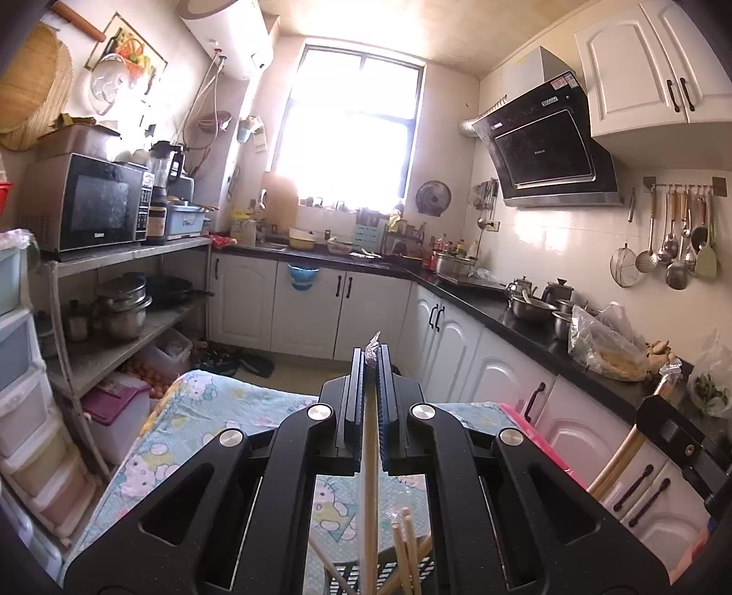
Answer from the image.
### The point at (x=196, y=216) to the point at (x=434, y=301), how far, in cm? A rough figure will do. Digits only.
136

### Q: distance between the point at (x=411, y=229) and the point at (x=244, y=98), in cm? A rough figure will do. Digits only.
164

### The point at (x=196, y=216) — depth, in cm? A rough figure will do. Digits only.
131

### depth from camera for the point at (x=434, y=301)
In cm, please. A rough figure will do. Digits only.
140

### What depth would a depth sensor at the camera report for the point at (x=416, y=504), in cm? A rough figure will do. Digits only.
33

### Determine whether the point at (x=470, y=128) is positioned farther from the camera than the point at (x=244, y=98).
yes

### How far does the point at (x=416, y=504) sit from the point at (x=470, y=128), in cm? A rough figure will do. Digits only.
243

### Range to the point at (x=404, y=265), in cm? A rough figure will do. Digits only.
197

